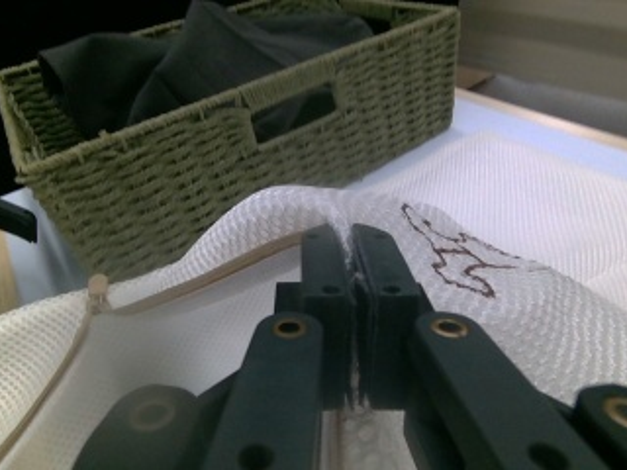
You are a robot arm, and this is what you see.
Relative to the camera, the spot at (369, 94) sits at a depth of 37.1 centimeters.
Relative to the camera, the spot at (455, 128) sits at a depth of 45.5 centimeters.
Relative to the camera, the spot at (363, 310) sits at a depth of 8.2 centimeters.
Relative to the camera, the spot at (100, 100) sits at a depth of 34.1 centimeters.
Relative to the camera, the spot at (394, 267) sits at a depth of 8.8 centimeters.
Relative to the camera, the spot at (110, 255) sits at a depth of 29.8 centimeters.
